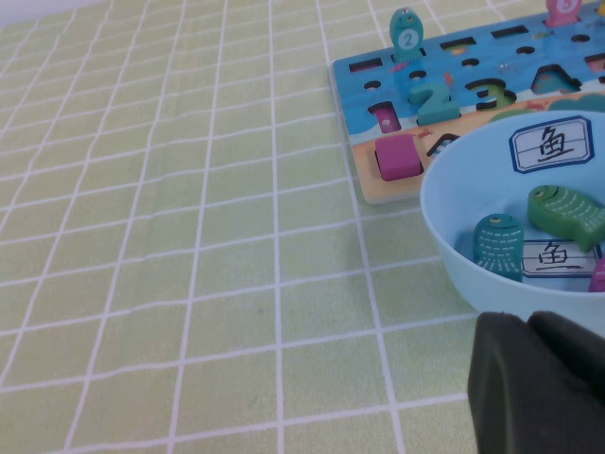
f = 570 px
> For this photo, is the point at <552, 107> or the point at <397, 267> closer to the camera?
Looks like the point at <397, 267>.
> More than 10 cm between the camera and the point at <304, 397>? True or false?
true
> Looking at this photo, what's the depth of the light blue bowl near <454, 236> (cm)?
Approximately 32.0 cm.
> How far is the point at <415, 349> from where the picture was taken (cm)?
Approximately 28.9 cm.
> What distance separates the point at <138, 87> from the camera (cm)?
59.7 cm from the camera.
